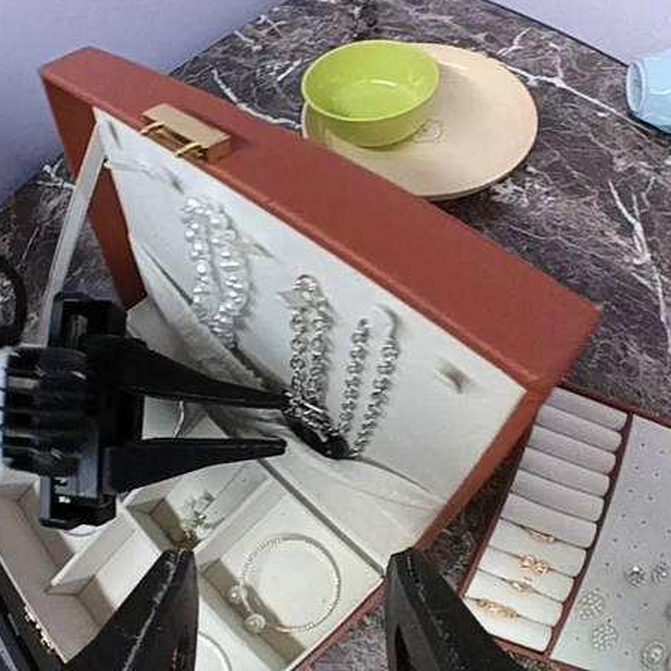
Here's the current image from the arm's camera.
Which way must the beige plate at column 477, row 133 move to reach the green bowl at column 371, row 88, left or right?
Left.
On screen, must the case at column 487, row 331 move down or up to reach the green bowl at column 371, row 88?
Up.
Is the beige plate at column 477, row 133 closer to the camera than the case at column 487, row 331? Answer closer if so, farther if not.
Farther.
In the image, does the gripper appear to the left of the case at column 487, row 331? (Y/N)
Y.
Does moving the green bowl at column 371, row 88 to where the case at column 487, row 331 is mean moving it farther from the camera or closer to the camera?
Closer.
